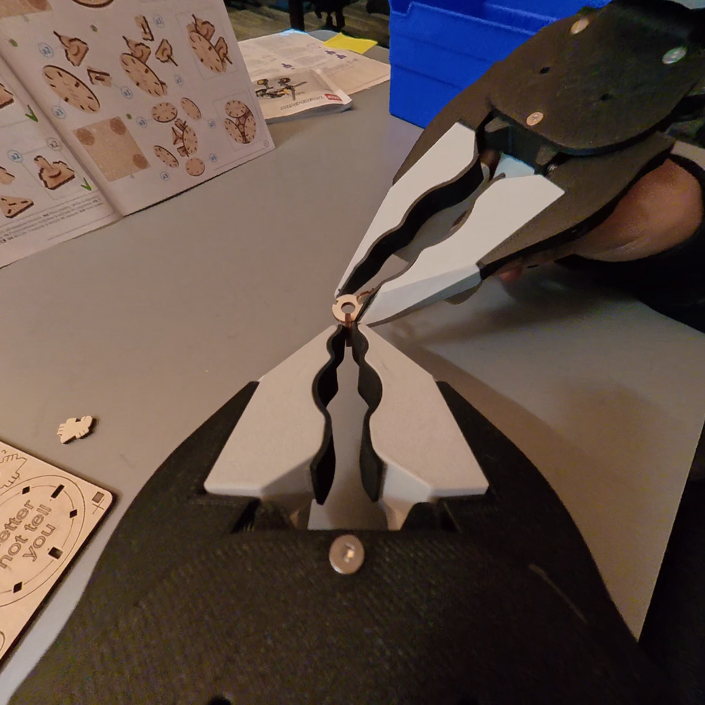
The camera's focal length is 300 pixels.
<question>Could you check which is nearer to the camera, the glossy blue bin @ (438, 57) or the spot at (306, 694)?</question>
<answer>the spot at (306, 694)</answer>
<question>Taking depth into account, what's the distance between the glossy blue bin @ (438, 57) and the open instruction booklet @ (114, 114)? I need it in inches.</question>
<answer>roughly 12.5 in</answer>
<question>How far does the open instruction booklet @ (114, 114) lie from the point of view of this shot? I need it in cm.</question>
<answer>roughly 24.4 cm</answer>
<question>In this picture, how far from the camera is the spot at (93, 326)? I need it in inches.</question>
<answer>roughly 8.2 in</answer>
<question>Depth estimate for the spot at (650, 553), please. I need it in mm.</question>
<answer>roughly 147 mm</answer>
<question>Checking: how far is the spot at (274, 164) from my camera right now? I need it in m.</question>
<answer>roughly 0.327 m</answer>
